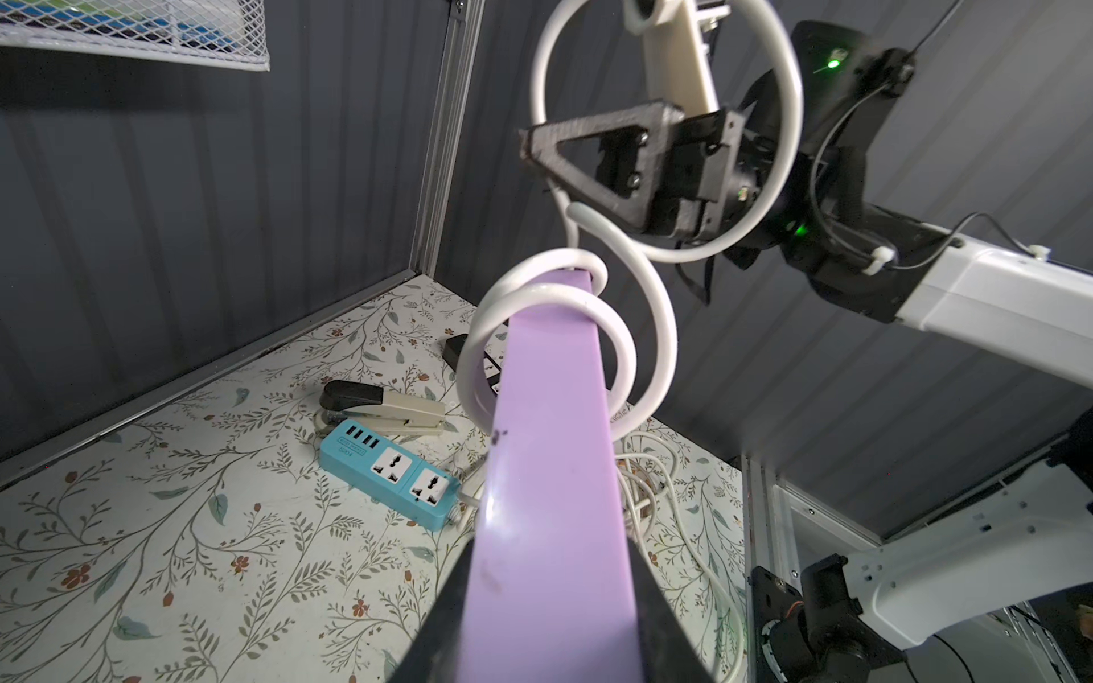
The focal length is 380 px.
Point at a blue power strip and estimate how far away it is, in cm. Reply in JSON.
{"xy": [362, 459], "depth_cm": 42.5}
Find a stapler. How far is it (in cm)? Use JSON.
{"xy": [393, 414], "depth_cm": 47.6}
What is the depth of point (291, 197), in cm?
48.4
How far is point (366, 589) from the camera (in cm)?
36.6
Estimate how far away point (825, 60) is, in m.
0.215
